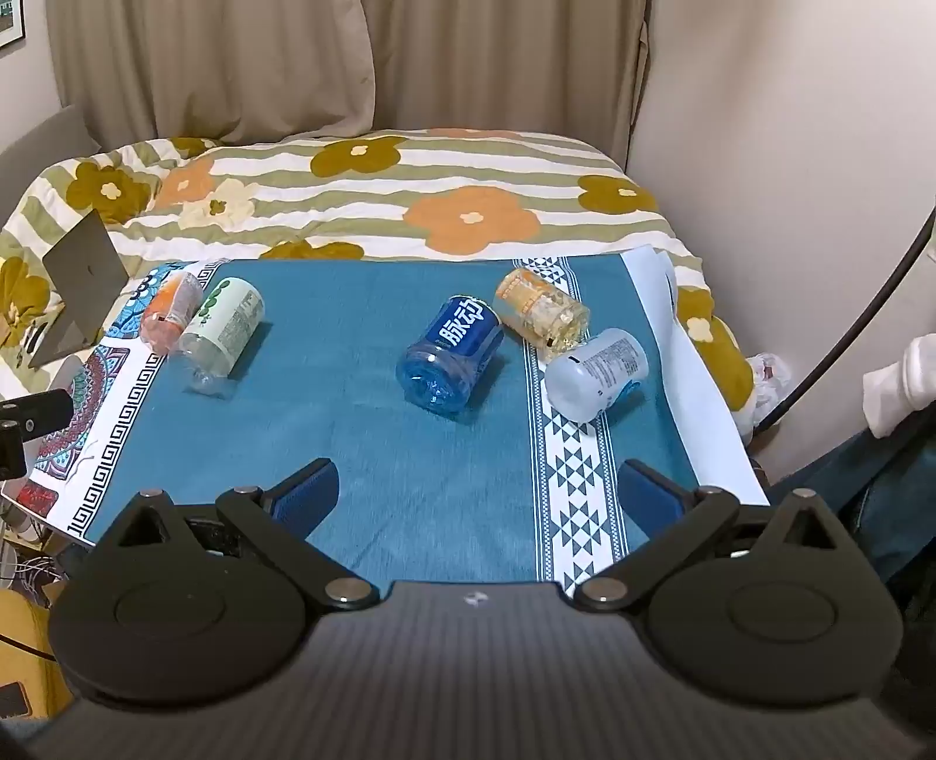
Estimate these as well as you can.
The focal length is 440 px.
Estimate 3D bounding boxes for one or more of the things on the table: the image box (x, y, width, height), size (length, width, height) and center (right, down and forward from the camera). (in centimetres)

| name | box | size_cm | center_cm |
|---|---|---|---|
| translucent white plastic bottle | [545, 328, 104, 96] | [7.9, 5.5, 6.0] | [11.1, 0.4, 36.4] |
| blue plastic bottle | [396, 295, 108, 119] | [8.6, 6.2, 6.2] | [-1.1, -1.5, 37.3] |

